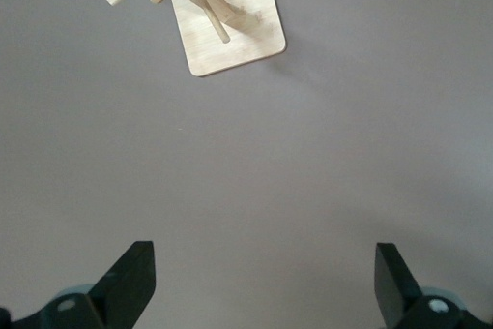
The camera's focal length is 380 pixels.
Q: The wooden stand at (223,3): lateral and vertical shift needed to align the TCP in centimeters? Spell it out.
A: left by eight centimetres, then up by twenty centimetres
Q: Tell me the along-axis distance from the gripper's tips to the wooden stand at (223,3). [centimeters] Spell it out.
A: thirty-nine centimetres
